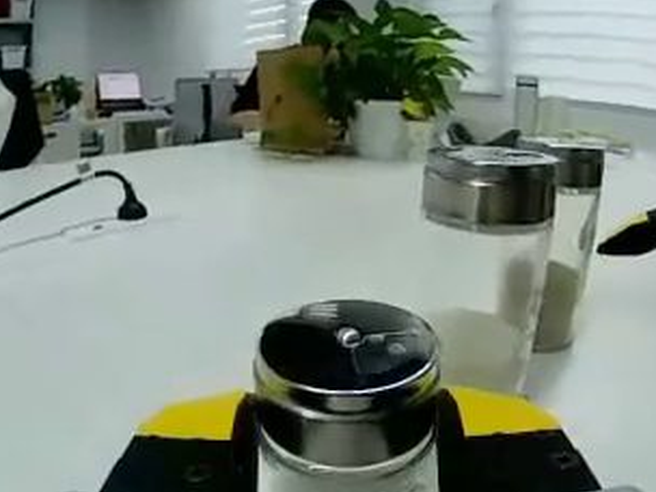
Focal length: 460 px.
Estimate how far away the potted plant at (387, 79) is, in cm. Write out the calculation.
Real size ~ 31.2 cm
Edges: (323, 100), (456, 57)
Apparent size = sqrt((456 - 323)**2 + (100 - 57)**2) = 140 px
Depth = focal length * real size / apparent size = 460 * 31.2 / 140 = 102.5 cm
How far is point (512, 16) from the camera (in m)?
2.272
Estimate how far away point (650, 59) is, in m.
1.851
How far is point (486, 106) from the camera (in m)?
2.473
